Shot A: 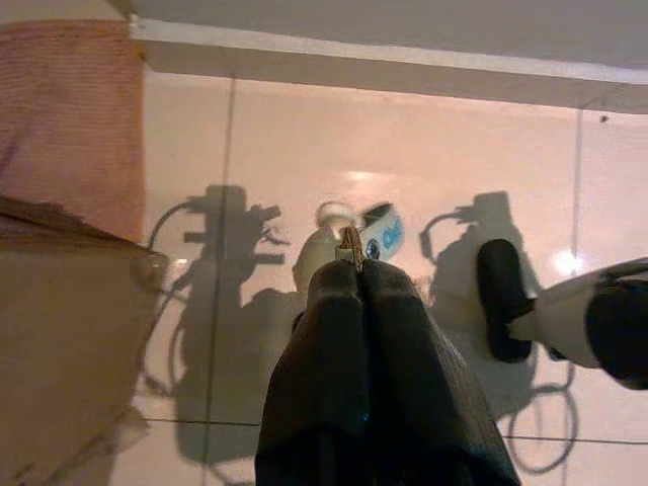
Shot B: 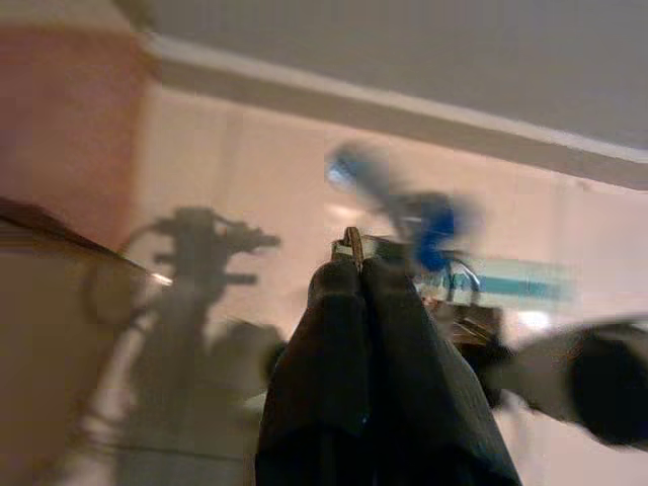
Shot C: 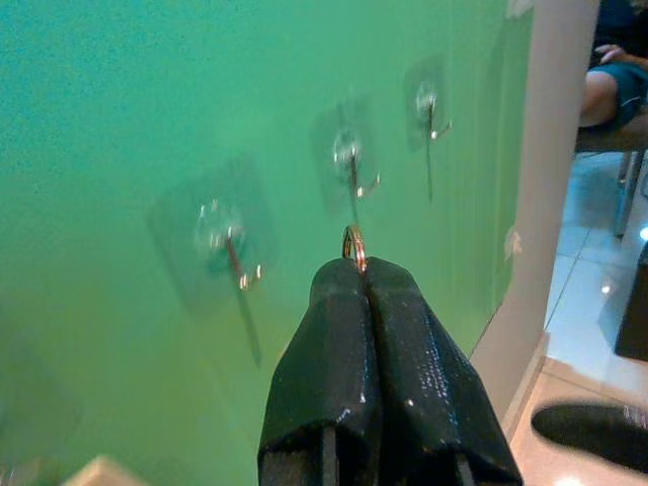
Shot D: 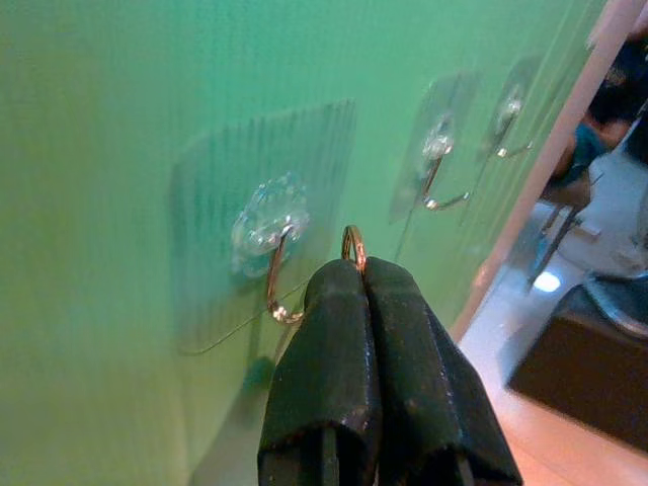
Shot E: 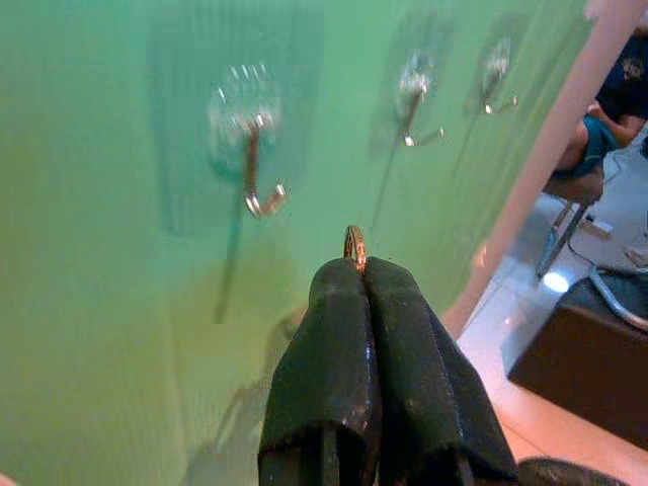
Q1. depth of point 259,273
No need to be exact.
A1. 15cm

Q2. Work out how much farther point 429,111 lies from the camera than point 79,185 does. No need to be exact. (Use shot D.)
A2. 8cm

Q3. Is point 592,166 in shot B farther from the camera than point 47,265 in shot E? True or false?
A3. true

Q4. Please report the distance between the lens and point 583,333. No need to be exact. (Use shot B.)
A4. 34cm

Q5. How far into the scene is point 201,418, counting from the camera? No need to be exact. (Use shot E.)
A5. 17cm

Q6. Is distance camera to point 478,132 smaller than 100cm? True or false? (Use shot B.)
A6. true

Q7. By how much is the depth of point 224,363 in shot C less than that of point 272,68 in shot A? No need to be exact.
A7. 42cm

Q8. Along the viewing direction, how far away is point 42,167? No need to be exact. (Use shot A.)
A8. 62cm

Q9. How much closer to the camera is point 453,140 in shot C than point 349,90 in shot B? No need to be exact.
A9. 26cm

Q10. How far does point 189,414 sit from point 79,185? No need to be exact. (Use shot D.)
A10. 7cm

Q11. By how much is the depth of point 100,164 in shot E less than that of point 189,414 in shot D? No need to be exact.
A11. 2cm

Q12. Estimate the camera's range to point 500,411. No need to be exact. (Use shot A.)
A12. 67cm

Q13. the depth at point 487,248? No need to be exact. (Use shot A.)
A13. 66cm

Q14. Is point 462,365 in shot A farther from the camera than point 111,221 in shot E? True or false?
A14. false

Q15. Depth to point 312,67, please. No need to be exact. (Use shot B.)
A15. 55cm

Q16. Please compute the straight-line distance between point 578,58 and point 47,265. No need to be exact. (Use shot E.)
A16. 49cm

